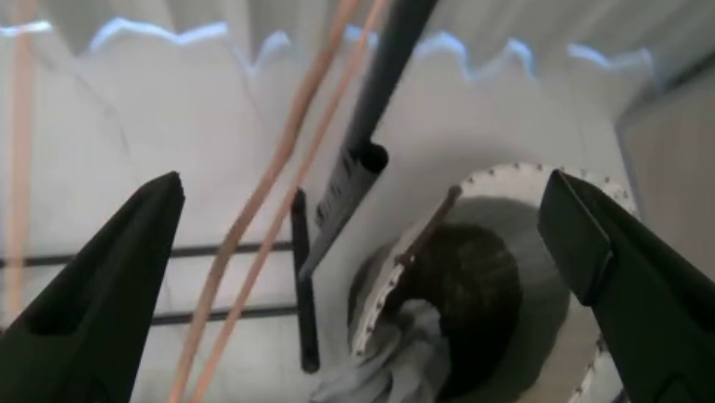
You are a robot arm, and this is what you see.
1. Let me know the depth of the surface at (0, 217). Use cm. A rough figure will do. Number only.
101
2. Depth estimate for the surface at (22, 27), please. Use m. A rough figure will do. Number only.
1.12
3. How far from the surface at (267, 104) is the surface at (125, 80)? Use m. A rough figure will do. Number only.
0.35
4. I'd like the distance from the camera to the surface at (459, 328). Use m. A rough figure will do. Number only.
1.09
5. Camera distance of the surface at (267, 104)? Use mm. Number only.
1196
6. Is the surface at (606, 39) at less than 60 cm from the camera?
no
